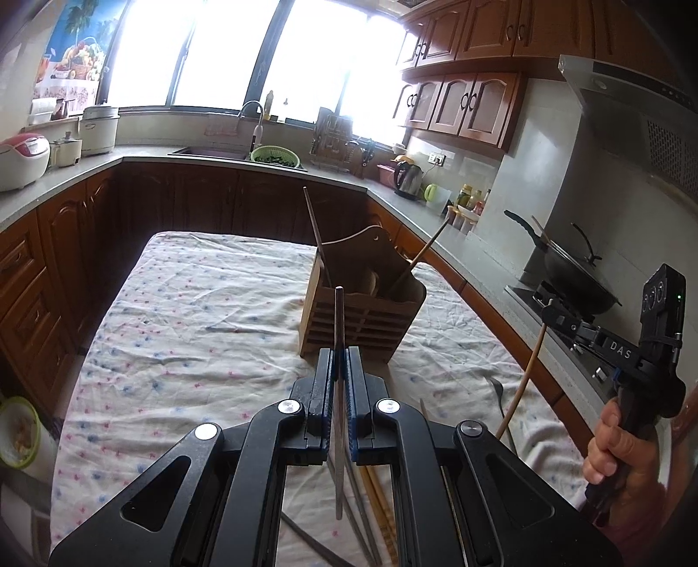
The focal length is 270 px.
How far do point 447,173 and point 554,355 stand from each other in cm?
148.1

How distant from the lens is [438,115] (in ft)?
4.147

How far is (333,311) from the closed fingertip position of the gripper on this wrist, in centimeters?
20.6

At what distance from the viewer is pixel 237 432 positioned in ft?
0.212

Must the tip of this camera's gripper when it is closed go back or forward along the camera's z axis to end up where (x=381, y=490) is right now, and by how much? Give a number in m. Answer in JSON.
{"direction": "forward", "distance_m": 0.092}

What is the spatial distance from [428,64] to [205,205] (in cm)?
155.1

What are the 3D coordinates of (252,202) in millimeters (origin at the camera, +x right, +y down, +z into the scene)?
(-448, -452, 1360)

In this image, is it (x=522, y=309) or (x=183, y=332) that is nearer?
(x=183, y=332)

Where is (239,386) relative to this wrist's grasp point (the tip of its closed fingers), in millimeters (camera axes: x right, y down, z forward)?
(-116, 86, 164)

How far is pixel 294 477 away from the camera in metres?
0.219

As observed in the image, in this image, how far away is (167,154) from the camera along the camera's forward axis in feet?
3.734

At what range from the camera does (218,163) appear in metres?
1.183

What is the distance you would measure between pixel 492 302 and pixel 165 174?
153.7 cm

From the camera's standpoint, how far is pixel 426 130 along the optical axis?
4.599 ft

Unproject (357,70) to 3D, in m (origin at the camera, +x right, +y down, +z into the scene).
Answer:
(0.173, -1.733, 1.647)

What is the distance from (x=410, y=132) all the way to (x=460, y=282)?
180.5 cm

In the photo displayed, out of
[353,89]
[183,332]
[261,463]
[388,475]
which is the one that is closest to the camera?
[261,463]

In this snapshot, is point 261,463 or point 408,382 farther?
point 408,382

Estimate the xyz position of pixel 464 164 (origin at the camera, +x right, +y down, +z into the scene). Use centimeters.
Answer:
(81.9, -77.3, 144.8)

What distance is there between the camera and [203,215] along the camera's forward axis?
1.325m

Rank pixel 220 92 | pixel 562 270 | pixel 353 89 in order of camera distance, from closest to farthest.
pixel 562 270, pixel 220 92, pixel 353 89

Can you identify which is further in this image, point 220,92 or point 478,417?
point 220,92

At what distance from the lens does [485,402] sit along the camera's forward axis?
372 mm

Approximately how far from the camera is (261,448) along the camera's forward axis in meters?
0.056

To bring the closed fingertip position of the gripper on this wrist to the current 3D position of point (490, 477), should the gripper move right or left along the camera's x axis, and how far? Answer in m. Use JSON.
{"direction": "right", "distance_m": 0.036}

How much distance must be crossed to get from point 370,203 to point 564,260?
105.3cm

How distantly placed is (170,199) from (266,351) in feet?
4.246
